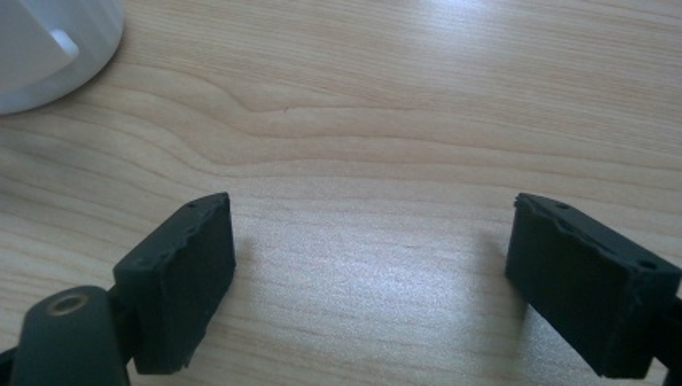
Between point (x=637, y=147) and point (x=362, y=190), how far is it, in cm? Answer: 10.1
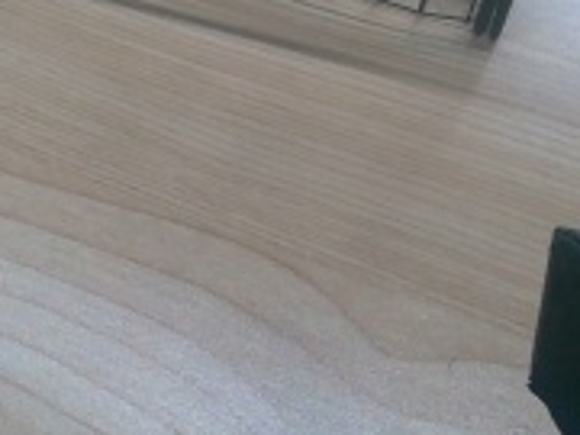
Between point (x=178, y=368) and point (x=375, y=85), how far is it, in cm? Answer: 9.3
